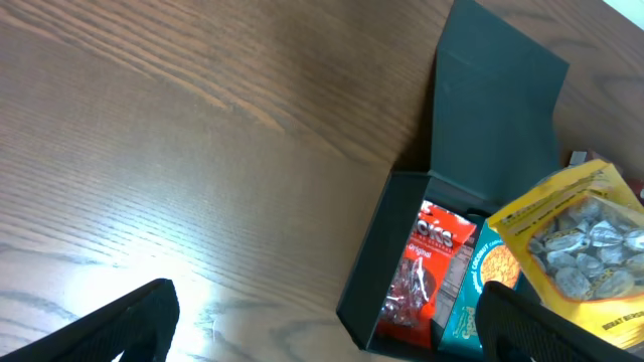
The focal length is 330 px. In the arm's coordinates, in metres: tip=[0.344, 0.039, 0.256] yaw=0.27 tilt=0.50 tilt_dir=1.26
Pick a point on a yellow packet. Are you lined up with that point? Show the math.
Yellow packet: at (589, 277)
Spot straight below the gripper: (251, 202)
Error right in the image ~ 0.224 m
Error up in the image ~ -0.039 m
Image right, in the arm's axes = (cos(yaw), sin(yaw)) = (cos(0.27), sin(0.27)) = (0.964, 0.267)
Image up, in the arm's axes = (-sin(yaw), cos(yaw)) = (-0.267, 0.964)
Move = error right * image right + error up * image up = 0.224 * (0.964, 0.267) + (-0.039) * (-0.267, 0.964) = (0.226, 0.022) m
New position = tip + move = (0.344, 0.039) + (0.226, 0.022) = (0.570, 0.061) m
Length of the move = sqrt(0.226**2 + 0.022**2) = 0.227 m
Lined up (within 0.02 m)? 0.227 >= 0.02, so no
